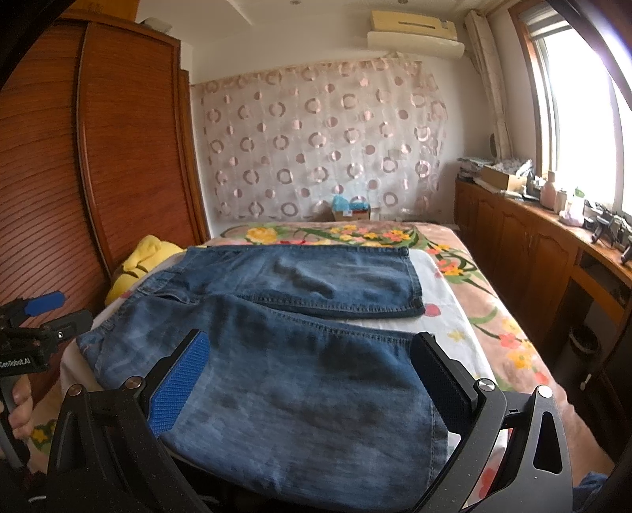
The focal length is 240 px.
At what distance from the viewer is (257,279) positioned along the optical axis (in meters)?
0.44

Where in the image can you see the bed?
(474,327)

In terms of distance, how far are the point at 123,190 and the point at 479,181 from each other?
2228 millimetres

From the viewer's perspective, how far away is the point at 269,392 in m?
0.22

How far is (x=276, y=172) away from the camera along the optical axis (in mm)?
2052

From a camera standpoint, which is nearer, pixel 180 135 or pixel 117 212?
pixel 117 212

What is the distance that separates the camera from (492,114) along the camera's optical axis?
4.182 ft

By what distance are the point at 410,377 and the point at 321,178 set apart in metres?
2.02

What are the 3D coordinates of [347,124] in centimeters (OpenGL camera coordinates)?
(32.2, 114.8, -178.9)

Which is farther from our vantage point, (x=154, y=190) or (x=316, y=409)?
(x=154, y=190)

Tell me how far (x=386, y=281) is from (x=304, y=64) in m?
2.08

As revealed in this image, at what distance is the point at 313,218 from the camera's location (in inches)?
86.73

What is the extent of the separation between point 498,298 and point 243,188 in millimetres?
2127

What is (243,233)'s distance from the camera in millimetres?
1474

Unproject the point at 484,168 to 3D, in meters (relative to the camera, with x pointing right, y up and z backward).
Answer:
(1.318, 0.698, -1.378)

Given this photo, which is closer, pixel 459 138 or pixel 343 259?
pixel 343 259

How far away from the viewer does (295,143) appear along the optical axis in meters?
1.92

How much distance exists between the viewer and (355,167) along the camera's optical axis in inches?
77.15
